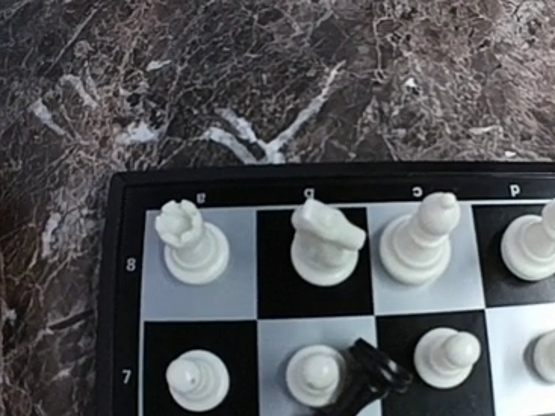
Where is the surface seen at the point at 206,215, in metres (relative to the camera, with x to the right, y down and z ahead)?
(-0.020, 0.002, 0.149)

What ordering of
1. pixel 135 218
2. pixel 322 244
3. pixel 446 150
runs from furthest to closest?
pixel 446 150
pixel 135 218
pixel 322 244

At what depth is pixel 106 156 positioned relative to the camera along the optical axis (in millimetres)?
177

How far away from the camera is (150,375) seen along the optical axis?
0.433 ft

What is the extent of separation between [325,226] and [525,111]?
4.38 inches

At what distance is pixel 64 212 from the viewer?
17.0 cm

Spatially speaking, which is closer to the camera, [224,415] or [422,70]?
[224,415]

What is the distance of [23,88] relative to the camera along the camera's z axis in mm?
192

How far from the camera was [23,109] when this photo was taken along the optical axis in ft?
0.62

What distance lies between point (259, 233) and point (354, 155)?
4.8 cm

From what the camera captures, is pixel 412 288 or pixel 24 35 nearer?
pixel 412 288

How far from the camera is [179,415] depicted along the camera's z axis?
128mm

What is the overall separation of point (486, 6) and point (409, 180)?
105 mm

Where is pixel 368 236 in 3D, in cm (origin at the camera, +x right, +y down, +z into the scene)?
(2.5, 0.8, 14.4)

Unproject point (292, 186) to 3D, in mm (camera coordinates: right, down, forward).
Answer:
(4, -6, 151)

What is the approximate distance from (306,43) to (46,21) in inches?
4.58

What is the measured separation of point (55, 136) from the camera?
18.2cm

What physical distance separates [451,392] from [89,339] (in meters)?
0.11

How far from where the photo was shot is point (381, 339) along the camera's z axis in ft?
0.43

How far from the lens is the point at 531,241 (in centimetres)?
13.0

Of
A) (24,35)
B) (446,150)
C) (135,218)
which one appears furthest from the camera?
(24,35)

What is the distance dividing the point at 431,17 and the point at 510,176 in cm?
8.4

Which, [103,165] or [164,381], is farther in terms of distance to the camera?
[103,165]
